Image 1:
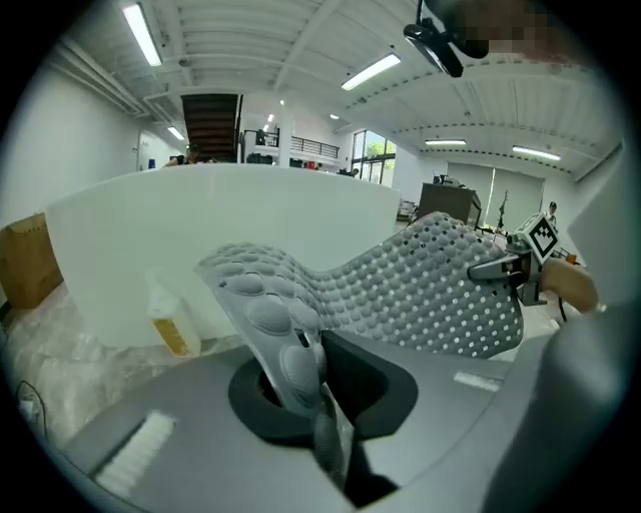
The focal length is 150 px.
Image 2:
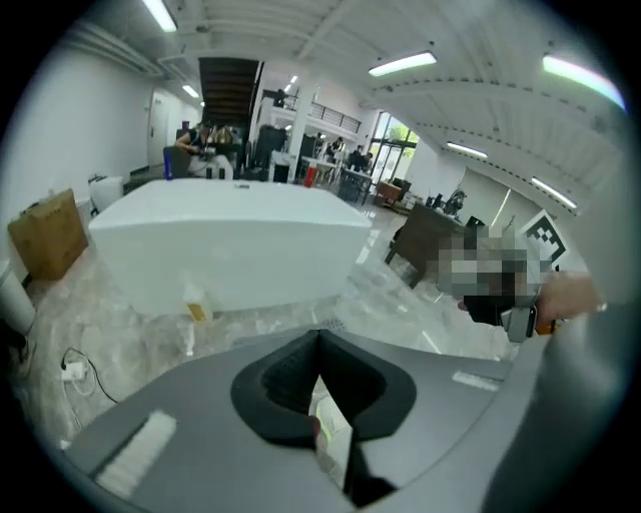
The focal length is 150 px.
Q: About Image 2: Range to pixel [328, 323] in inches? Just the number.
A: 28.2
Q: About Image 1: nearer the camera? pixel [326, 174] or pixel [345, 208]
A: pixel [326, 174]
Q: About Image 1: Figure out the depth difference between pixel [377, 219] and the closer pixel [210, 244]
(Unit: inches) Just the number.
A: 10.0
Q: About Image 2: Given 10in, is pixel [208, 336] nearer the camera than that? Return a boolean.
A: False
